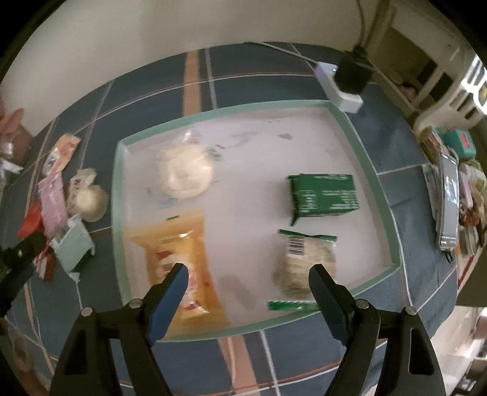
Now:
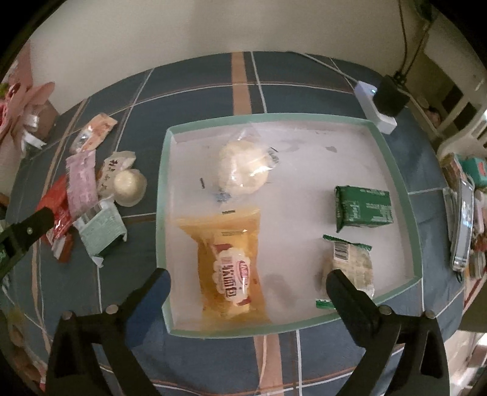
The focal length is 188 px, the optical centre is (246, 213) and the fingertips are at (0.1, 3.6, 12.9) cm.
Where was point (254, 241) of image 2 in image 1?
[200, 245]
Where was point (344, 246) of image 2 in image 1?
[299, 240]
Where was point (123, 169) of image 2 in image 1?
[86, 186]
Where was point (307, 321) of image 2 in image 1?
[269, 321]
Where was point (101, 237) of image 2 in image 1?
[73, 253]
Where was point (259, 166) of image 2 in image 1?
[198, 167]
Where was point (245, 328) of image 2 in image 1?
[207, 331]
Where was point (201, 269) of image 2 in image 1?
[150, 277]
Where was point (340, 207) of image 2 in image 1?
[293, 199]
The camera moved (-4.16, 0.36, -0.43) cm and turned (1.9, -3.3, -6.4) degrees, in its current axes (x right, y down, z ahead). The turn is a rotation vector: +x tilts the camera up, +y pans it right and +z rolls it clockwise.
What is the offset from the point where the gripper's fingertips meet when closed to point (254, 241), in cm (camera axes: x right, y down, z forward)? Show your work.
Same point in image 1: (200, 245)
Lens distortion: small
With the camera's turn undone = (200, 245) rotated by (-1.9, 3.3, 6.4) degrees = (207, 246)
Shift in x = 207 - 254 = -47 px
Pixels from centre = 207 - 246 = -39 px
Depth = (focal length × move right - pixels from centre × move ahead) / shift = (188 × (-4.16) - (-39) × (-0.43)) / (-47) = (-782.08 - 16.77) / (-47) = -798.85 / (-47) = 17.0 cm
Right of the camera = (x - centre x) × depth / focal length = (254 - 246) × 17.0 / 188 = 0.7 cm
Down from the camera = (y - centre y) × depth / focal length = (241 - 213) × 17.0 / 188 = 2.5 cm
Offset = (right, down, depth) - fingertips = (0.7, 2.5, 17.0) - (0.1, 3.6, 12.9) = (0.6, -1.1, 4.1) cm
Between the fingers? no
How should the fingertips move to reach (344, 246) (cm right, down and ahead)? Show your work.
Same point in image 1: (299, 240)
Lens distortion: too large to triangulate
Estimated depth ≈ 16.5 cm
Right of the camera ≈ 9.6 cm
Down from the camera ≈ 3.2 cm
Offset = (right, down, depth) - fingertips = (9.6, 3.2, 16.5) - (0.1, 3.6, 12.9) = (9.5, -0.4, 3.6) cm
Between the fingers? no
